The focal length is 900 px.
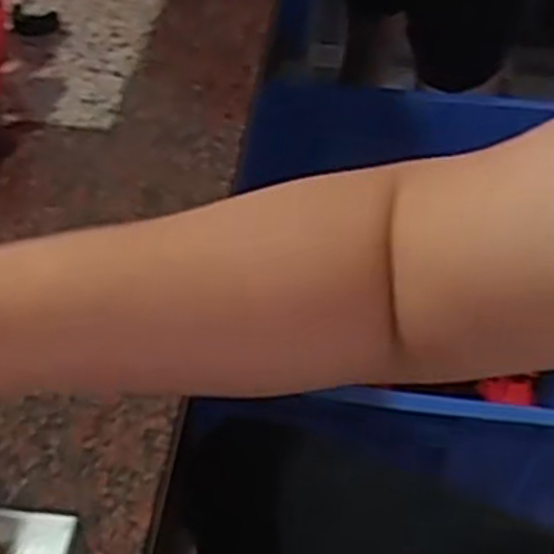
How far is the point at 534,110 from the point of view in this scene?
1.356 meters

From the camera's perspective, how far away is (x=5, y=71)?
828mm

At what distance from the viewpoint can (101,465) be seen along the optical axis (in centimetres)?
51.4

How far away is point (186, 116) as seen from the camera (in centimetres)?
78.2

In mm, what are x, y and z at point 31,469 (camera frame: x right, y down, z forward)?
(-142, 111, 507)

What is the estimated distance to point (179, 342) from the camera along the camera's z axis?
31.3cm

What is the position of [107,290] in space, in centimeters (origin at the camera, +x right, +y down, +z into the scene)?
(-5.6, 0.5, 29.4)

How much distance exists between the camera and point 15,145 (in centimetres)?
73.2

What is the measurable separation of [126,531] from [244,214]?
0.228 m

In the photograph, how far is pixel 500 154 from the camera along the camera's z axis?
0.337 meters

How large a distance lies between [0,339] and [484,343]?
0.175 m

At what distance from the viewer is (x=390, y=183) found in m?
0.359

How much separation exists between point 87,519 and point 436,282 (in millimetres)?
263

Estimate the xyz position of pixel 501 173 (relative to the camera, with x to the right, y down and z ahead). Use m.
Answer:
(0.078, -0.036, 0.326)

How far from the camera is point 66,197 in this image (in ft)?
2.256

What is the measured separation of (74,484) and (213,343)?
0.228m

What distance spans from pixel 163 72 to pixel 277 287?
0.561 metres
